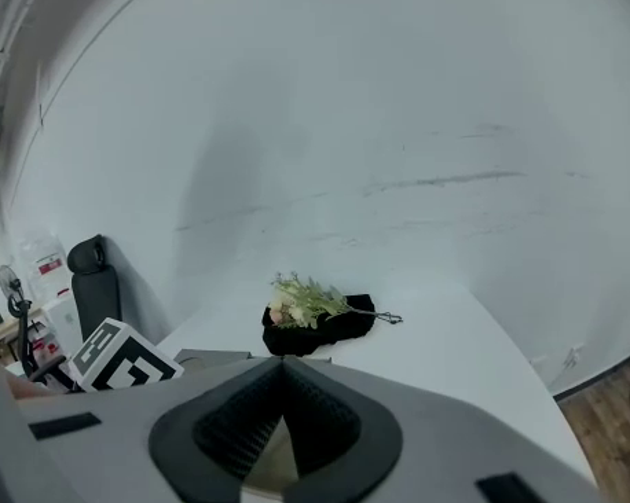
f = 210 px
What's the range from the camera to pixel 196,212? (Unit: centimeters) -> 58.2 centimeters from the camera.
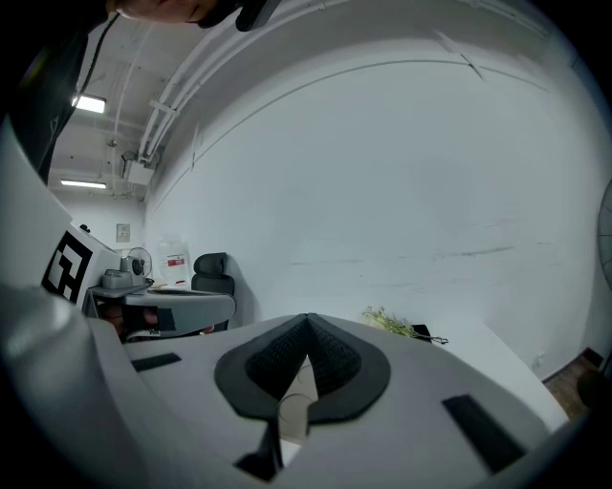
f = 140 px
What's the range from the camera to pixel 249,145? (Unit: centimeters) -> 85.9 centimeters from the camera.
